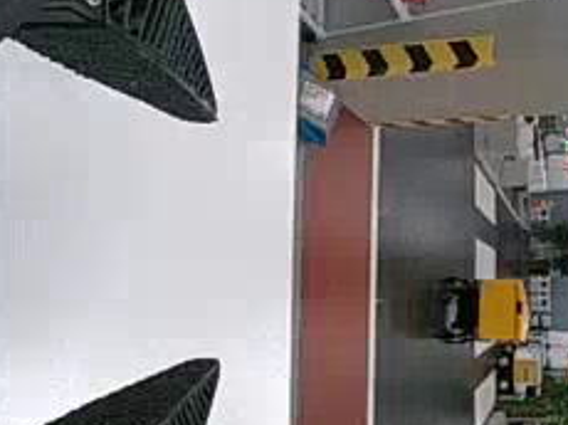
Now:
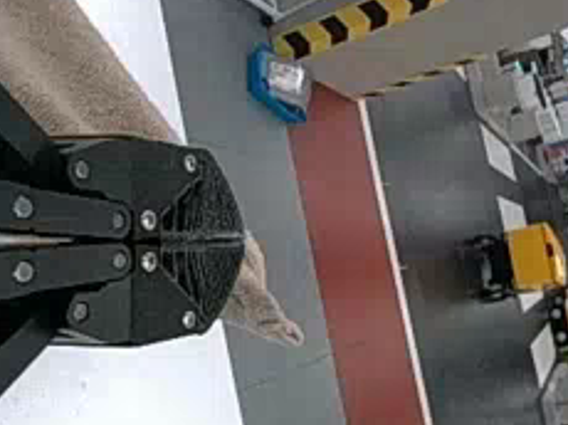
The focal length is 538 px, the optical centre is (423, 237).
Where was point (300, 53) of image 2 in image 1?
[334, 75]
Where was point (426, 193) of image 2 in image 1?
[414, 227]
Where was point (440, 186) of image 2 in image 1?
[428, 221]
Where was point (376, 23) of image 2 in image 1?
[418, 67]
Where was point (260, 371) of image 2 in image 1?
hidden
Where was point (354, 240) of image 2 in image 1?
[341, 268]
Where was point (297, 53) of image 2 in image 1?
[332, 75]
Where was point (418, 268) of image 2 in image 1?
[392, 299]
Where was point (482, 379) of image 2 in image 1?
[426, 420]
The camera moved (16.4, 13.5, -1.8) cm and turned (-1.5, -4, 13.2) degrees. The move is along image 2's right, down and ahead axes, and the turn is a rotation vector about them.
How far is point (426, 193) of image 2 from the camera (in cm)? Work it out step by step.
In image 1: (414, 227)
Lens distortion: small
Without the rotation = (414, 227) rotated by (1.5, 4, -13.2) degrees = (448, 211)
Disparity in x = 448 − 426 = 22 px
Pixels from centre = 448 − 423 = 25 px
Depth = (focal length × move right − pixels from centre × move ahead) ÷ disparity = (538 × 16.4 − 25 × (-1.8)) ÷ 22 = (8823.2 − (-45)) ÷ 22 = 8868.2 ÷ 22 = 403.1 cm
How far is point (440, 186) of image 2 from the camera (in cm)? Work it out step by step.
In image 1: (428, 221)
Lens distortion: small
Without the rotation = (428, 221) rotated by (1.5, 4, -13.2) degrees = (460, 202)
Disparity in x = 460 − 440 = 20 px
Pixels from centre = 460 − 423 = 37 px
Depth = (focal length × move right − pixels from centre × move ahead) ÷ disparity = (538 × 16.4 − 37 × (-1.8)) ÷ 20 = (8823.2 − (-66.6)) ÷ 20 = 8889.8 ÷ 20 = 444.5 cm
